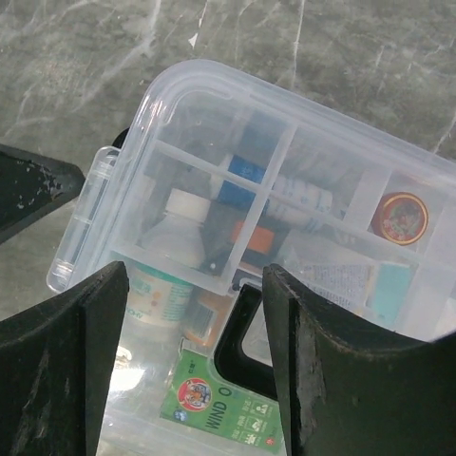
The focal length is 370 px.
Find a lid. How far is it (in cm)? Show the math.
Position in the image: (192, 206)
Opposite edges: (168, 199), (207, 211)
Span in the image = sqrt((207 - 168)^2 + (211 - 199)^2) = 41 px
Actual span ≈ 1.7 cm
Distance from the camera = focal length * actual span / span in the image = 370 * 1.7 / 41 = 15.3 cm
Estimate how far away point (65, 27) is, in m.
0.276
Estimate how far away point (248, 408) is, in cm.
16.1
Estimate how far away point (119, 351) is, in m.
0.164
